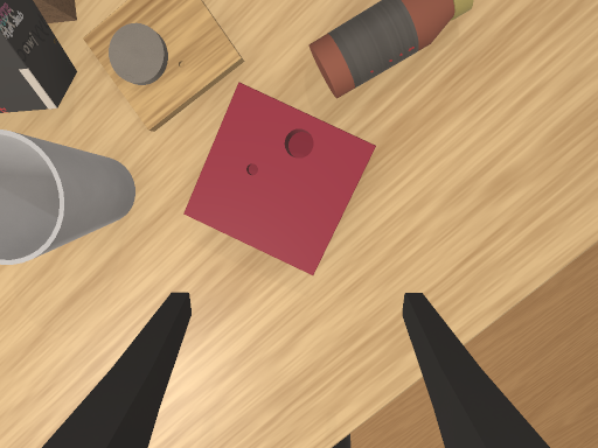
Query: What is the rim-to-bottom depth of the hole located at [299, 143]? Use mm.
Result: 24 mm
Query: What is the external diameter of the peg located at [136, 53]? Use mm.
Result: 45 mm
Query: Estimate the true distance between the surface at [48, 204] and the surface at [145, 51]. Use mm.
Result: 143 mm
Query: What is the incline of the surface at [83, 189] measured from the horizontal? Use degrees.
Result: 84 deg
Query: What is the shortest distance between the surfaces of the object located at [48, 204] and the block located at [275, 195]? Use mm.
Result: 53 mm
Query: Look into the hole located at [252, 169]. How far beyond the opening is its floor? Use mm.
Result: 7 mm
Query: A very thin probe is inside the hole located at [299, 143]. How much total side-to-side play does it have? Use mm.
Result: 21 mm
